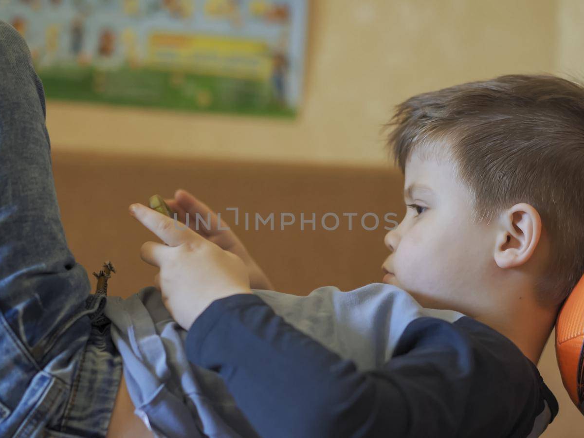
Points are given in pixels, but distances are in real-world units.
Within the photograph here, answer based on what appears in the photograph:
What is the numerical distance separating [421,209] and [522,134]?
155 millimetres

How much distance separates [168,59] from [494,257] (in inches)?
57.0

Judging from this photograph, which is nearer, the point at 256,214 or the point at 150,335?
the point at 150,335

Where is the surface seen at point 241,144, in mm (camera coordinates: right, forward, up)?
(-157, 2014, 231)

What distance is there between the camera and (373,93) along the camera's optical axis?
6.94 feet

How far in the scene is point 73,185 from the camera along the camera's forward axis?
144 cm

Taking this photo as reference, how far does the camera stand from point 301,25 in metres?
2.05

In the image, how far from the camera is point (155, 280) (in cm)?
78

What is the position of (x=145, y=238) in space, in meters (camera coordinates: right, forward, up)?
(-0.32, 1.43, -0.04)

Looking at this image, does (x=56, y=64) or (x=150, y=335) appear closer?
(x=150, y=335)

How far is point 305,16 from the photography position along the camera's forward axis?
2046 millimetres

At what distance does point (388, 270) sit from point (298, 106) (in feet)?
4.12

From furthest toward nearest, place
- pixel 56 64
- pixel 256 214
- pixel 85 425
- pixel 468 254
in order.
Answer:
pixel 56 64 > pixel 256 214 > pixel 468 254 > pixel 85 425

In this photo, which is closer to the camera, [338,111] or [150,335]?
[150,335]

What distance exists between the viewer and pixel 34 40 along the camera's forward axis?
188 cm

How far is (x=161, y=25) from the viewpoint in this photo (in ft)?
6.44

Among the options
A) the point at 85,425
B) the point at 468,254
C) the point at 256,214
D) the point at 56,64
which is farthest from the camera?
the point at 56,64

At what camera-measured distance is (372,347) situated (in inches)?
27.5

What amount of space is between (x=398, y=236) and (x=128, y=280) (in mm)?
741

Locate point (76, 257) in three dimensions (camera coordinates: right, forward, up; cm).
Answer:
(-47, 139, -8)

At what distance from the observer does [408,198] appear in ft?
2.83

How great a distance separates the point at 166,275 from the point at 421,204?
0.34 metres

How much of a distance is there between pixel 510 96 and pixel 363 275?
2.44 feet
